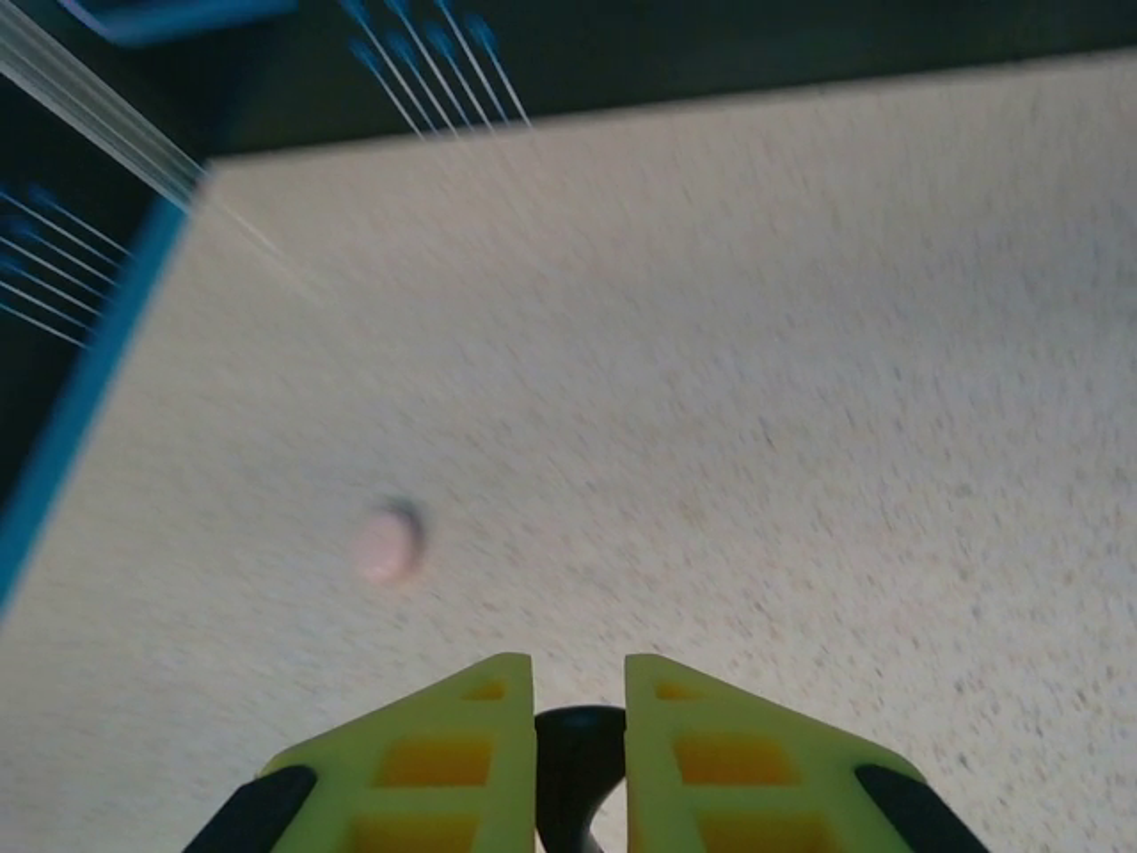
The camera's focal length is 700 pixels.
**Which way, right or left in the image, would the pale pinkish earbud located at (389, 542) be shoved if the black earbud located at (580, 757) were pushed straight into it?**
Left.

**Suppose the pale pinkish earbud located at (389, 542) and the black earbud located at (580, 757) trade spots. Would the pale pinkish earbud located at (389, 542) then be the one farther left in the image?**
No.

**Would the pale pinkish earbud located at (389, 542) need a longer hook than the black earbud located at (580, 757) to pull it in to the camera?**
Yes.

